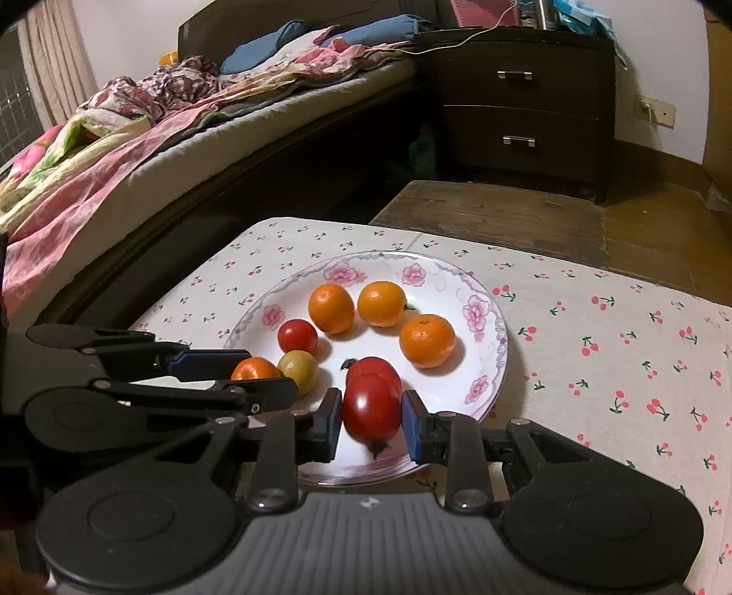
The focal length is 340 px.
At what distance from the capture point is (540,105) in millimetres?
687

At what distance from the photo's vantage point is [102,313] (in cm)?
30.2

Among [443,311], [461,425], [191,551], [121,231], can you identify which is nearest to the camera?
[191,551]

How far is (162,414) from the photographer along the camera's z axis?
0.098m

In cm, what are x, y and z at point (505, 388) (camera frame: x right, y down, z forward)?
(8.4, 4.3, 19.6)

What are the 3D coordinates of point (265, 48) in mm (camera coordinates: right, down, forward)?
(-403, -1041, 965)

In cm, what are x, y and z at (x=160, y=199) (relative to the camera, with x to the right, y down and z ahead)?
(-25.8, -14.6, 34.6)

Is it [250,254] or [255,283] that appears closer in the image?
[255,283]

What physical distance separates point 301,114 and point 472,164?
0.613m

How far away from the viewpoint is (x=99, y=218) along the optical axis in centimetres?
27.6

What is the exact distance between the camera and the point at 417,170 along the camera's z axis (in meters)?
0.926

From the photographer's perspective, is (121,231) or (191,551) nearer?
(191,551)

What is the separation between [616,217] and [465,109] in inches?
20.55

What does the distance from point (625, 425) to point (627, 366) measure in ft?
0.148

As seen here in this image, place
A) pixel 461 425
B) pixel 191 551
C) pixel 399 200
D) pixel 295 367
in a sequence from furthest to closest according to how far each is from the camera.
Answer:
pixel 399 200
pixel 295 367
pixel 461 425
pixel 191 551

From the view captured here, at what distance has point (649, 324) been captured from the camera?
0.190 m

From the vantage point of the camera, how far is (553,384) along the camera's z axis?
0.187 meters

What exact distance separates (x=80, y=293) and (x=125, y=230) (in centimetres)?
9.1

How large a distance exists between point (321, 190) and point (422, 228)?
306mm

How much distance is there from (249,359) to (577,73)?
37.33 inches

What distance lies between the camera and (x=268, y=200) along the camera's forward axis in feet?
1.630

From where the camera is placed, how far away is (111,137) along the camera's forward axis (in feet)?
1.047
